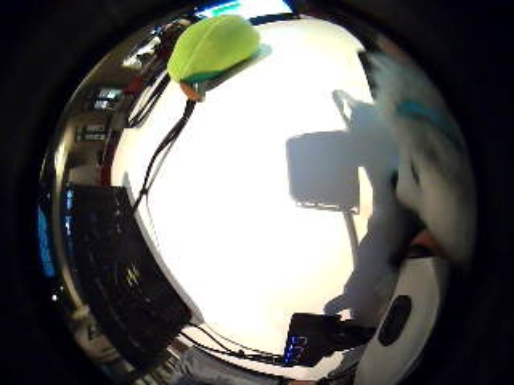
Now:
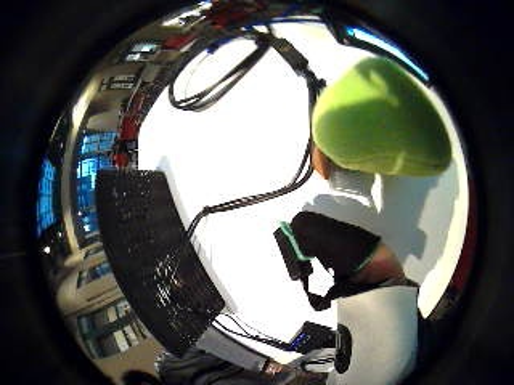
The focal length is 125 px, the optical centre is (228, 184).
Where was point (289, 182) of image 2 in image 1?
[190, 112]
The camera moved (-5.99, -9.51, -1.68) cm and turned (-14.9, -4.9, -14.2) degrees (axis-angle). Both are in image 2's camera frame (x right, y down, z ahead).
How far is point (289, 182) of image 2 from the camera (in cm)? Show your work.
In image 1: (190, 112)
Lens distortion: too large to triangulate
Depth ≈ 10.1 cm
